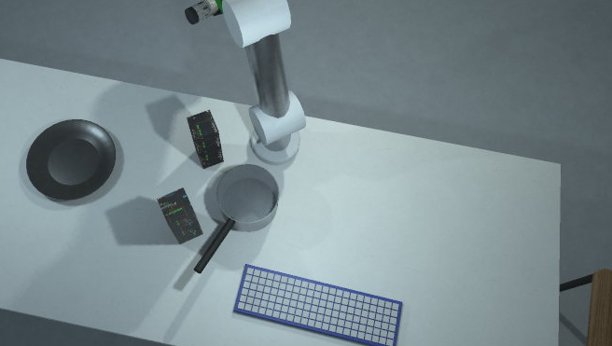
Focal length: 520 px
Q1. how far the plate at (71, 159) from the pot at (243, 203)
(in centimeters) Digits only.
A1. 53

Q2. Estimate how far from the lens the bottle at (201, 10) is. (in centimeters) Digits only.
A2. 154

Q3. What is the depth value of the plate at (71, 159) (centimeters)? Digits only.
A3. 148

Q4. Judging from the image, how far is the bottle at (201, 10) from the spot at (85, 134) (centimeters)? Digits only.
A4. 50

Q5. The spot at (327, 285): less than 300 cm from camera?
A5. Yes.

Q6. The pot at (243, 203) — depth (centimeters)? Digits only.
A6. 148

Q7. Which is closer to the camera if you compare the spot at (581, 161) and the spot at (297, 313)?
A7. spot at (297, 313)

